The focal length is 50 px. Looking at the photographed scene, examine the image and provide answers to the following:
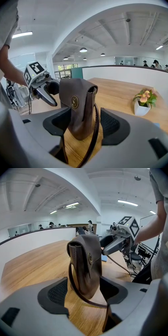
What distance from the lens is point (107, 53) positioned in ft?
16.537

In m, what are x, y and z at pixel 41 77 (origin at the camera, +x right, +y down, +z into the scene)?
(-0.177, -0.026, 0.176)

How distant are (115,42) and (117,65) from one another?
5.666 meters

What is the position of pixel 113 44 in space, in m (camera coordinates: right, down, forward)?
(3.233, -4.385, 4.195)

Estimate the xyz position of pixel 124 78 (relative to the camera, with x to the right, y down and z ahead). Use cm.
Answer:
(59.2, -8.4, 60.7)

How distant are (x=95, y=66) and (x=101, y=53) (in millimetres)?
5922

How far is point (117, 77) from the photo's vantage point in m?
0.684

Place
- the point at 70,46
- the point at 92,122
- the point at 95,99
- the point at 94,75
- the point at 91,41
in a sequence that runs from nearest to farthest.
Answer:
the point at 92,122 → the point at 95,99 → the point at 94,75 → the point at 91,41 → the point at 70,46

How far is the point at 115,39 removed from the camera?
319.1cm

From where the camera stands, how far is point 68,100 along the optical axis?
16.5 cm

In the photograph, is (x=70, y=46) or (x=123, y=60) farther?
(x=123, y=60)

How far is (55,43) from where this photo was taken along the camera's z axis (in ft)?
6.744

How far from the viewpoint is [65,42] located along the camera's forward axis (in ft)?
5.377

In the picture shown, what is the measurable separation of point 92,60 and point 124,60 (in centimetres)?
434.1

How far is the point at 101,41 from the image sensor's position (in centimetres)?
368.7

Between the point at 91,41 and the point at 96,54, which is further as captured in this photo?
the point at 96,54

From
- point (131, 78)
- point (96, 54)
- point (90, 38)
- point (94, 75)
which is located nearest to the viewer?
point (131, 78)

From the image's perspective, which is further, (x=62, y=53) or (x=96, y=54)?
(x=96, y=54)

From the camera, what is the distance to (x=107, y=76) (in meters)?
0.796

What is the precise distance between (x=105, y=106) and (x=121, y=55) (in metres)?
6.573

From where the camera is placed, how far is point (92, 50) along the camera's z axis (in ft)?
16.851

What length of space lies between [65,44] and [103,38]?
336.3 centimetres

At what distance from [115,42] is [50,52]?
19.106 feet
